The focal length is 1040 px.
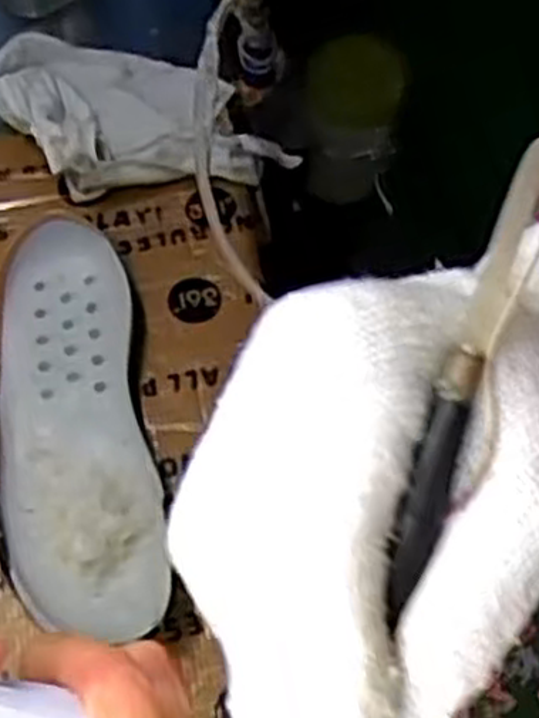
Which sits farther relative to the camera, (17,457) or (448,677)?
(17,457)

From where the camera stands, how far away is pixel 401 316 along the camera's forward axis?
0.705ft

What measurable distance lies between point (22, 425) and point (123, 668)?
396 millimetres

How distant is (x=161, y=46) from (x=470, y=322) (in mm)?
554

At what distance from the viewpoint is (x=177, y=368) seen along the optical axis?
63.9cm

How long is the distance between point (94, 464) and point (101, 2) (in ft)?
1.29

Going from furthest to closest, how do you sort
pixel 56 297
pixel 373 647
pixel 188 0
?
pixel 188 0
pixel 56 297
pixel 373 647

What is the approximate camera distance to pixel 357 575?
0.659 feet

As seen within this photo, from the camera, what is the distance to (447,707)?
0.21 metres

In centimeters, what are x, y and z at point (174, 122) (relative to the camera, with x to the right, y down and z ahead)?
(-6.3, -15.5, 68.7)

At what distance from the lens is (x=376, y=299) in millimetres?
216

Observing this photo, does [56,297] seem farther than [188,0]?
No

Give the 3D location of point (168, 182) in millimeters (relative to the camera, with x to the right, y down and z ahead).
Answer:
(-66, -115, 681)

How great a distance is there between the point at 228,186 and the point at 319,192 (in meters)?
0.19

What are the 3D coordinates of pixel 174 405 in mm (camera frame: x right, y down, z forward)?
(-58, 29, 628)

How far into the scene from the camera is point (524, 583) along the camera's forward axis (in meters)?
0.21

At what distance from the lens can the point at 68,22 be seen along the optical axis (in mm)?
752

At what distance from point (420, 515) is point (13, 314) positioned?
45.4cm

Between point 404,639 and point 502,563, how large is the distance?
1.00 inches

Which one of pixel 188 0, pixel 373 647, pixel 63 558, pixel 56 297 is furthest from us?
pixel 188 0

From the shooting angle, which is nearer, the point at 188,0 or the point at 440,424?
the point at 440,424

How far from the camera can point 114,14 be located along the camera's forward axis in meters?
0.81

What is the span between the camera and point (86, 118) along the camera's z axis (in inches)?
26.93
